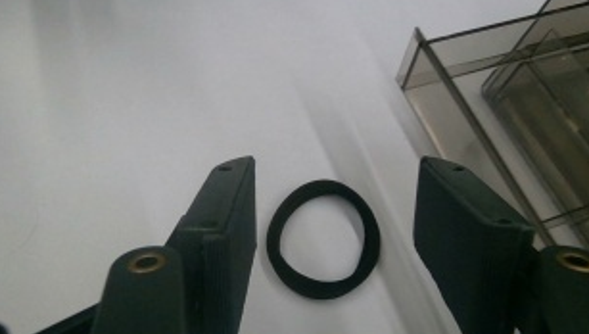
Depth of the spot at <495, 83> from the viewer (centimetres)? 20.9 centimetres
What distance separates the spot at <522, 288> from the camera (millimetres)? 68 millimetres
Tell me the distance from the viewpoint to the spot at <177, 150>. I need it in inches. 7.4 inches
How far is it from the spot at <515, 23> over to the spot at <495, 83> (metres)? 0.045 metres
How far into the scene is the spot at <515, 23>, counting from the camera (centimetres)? 16.9 centimetres
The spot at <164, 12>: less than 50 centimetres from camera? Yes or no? Yes
